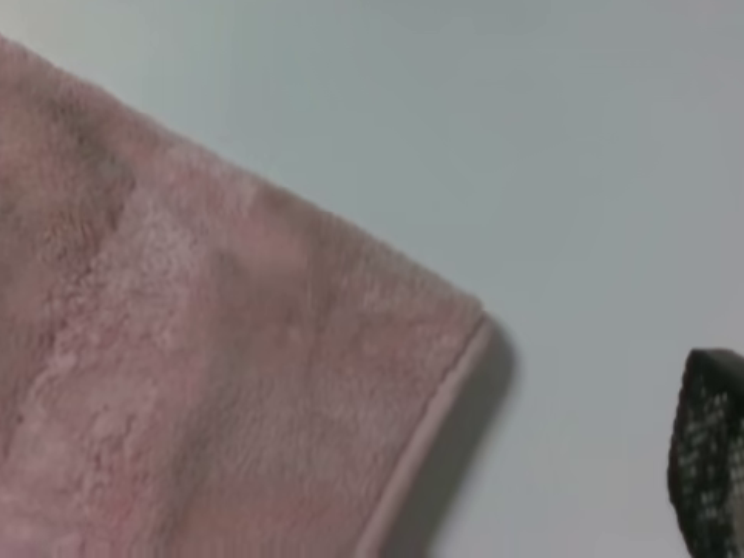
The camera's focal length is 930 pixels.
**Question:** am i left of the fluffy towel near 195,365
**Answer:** no

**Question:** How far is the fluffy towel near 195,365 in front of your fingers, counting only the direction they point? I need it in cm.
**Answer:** The approach-axis offset between the TCP and the fluffy towel near 195,365 is 11.6 centimetres.

